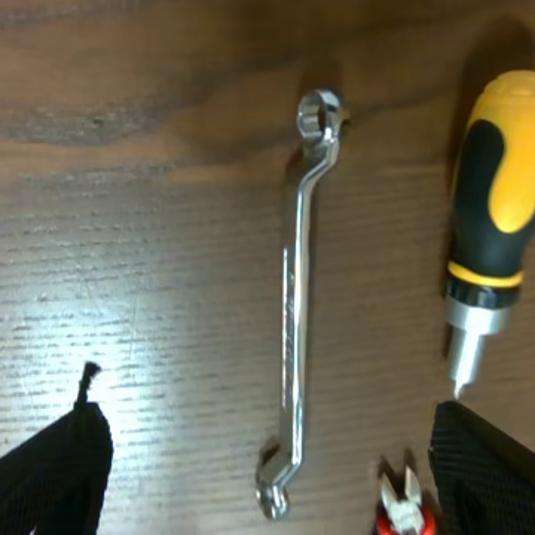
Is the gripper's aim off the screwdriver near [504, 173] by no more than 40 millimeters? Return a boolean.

false

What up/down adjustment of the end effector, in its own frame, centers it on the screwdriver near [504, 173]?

The up/down offset of the screwdriver near [504, 173] from the tool axis, in the gripper's frame, is 36 millimeters up.

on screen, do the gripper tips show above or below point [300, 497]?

In the image, the gripper tips are above point [300, 497].

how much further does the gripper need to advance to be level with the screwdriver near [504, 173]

The gripper's remaining advance to be level with the screwdriver near [504, 173] is 72 millimeters.

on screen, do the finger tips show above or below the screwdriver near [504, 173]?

In the picture, the finger tips are below the screwdriver near [504, 173].

